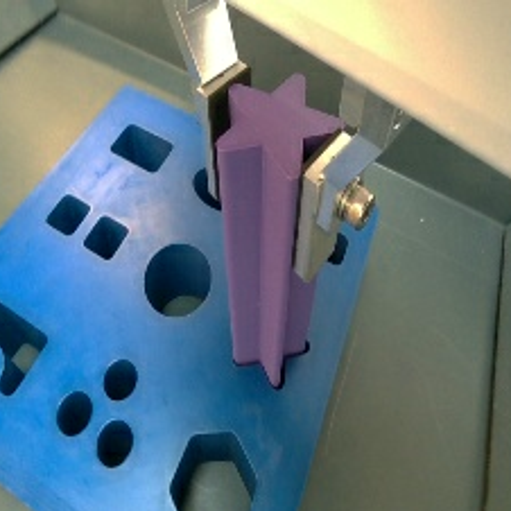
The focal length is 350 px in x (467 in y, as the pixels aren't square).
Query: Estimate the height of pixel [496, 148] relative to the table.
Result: 8.0 inches.
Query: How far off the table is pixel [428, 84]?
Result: 8.0 inches.
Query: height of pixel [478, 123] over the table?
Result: 8.0 inches.
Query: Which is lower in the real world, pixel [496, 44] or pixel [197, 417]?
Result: Pixel [197, 417].
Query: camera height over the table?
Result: 9.6 inches.
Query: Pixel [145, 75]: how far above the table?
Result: 0.0 inches.
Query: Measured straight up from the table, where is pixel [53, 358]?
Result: 1.9 inches.
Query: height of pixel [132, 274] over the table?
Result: 1.9 inches.
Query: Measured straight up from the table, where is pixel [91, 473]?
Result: 2.0 inches.
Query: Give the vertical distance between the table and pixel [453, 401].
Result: 0.0 inches.
